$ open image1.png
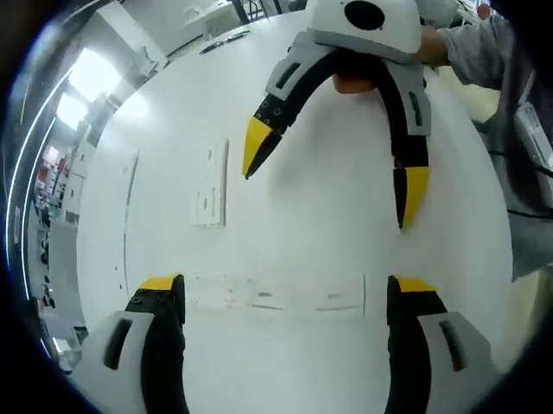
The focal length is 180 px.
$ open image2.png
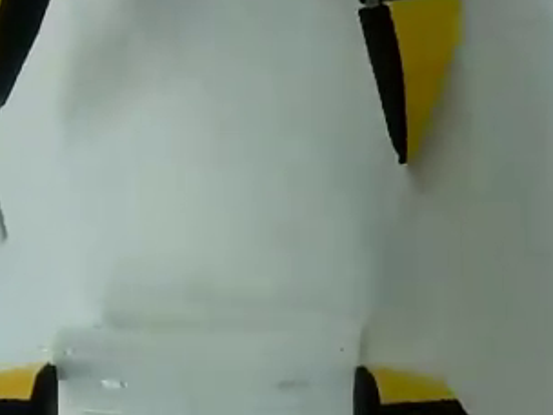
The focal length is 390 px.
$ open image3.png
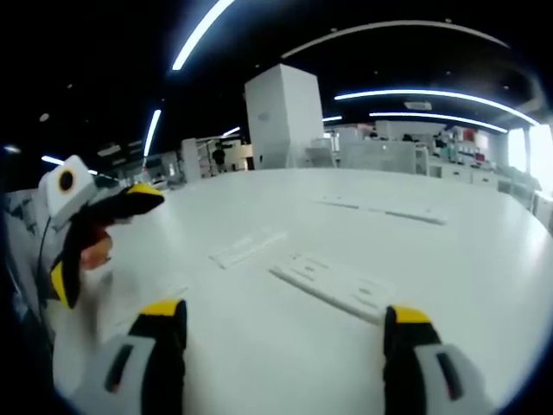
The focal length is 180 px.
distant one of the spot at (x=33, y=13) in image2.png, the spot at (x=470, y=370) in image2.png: the spot at (x=470, y=370) in image2.png
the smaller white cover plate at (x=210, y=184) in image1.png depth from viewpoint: 197 millimetres
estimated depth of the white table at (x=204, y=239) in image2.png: 135 millimetres
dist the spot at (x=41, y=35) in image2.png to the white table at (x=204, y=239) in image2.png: 116 millimetres
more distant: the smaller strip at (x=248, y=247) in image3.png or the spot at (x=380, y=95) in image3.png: the spot at (x=380, y=95) in image3.png
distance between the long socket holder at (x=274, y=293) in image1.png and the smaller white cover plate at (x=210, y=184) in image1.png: 136 millimetres
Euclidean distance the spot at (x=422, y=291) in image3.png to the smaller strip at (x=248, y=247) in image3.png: 212 millimetres
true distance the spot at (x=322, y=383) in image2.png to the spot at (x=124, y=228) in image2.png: 97 millimetres
